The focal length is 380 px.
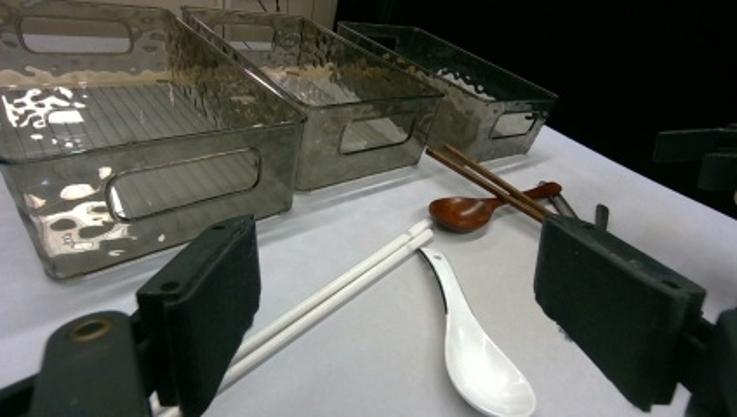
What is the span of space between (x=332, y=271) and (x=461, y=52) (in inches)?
16.61

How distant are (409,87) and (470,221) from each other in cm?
15.7

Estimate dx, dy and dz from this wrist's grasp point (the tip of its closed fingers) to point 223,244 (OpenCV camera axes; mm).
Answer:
(-37, -1, -41)

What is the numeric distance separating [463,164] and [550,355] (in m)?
0.212

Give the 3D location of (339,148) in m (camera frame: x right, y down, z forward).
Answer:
(-0.023, -0.048, 0.300)

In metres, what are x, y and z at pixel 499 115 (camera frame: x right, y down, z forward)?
(0.135, -0.096, 0.386)

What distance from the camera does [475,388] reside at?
0.188 metres

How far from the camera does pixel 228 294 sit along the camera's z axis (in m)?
0.072

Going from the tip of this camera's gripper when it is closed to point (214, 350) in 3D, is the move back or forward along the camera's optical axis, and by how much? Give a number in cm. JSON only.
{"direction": "back", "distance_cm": 4.6}

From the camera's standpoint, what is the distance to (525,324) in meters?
0.251

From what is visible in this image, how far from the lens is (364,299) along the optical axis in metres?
0.237

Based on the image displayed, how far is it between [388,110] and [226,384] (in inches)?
8.94

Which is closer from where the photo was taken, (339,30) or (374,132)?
(374,132)

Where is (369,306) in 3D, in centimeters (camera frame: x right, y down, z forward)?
(0.1, 6.1, 23.3)

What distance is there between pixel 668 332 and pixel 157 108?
409 mm

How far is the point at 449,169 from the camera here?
0.403 metres

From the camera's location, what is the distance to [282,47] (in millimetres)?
499

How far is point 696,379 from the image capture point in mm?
62

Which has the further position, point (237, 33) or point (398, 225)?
point (237, 33)

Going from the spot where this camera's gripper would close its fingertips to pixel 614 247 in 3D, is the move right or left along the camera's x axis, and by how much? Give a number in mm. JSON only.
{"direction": "right", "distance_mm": 42}

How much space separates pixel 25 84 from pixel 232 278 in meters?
0.407

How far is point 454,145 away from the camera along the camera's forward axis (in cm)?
39.8

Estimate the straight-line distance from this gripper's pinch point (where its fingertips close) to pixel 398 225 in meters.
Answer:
0.193

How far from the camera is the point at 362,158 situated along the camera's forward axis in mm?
327

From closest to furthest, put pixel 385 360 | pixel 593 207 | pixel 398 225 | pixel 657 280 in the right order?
pixel 657 280
pixel 385 360
pixel 398 225
pixel 593 207

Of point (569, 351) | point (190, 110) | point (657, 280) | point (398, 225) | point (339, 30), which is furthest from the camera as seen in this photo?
point (339, 30)

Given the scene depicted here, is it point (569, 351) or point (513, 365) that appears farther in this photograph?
point (569, 351)
